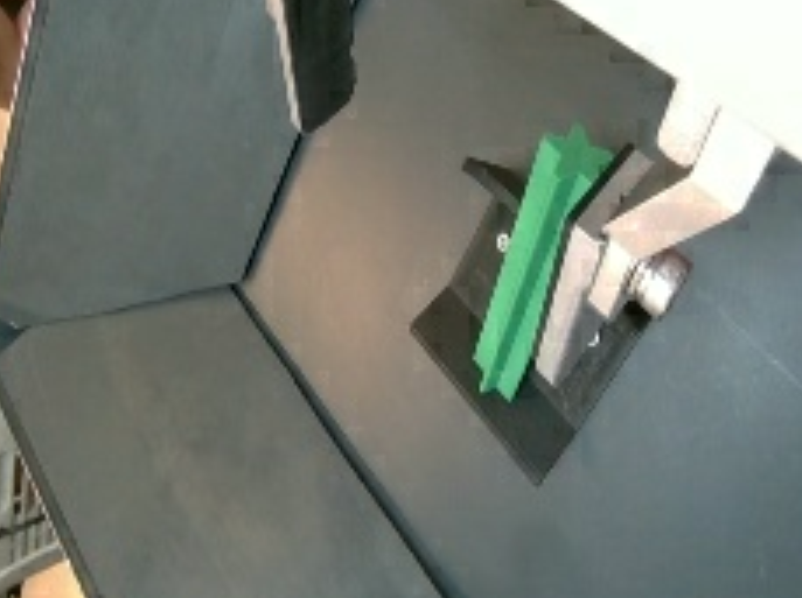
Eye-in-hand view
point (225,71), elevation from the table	5.5 cm
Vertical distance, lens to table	37.2 cm
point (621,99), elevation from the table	0.0 cm
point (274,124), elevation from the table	2.2 cm
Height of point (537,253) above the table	9.1 cm
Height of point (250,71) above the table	4.3 cm
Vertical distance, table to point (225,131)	4.4 cm
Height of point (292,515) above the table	4.9 cm
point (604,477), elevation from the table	0.0 cm
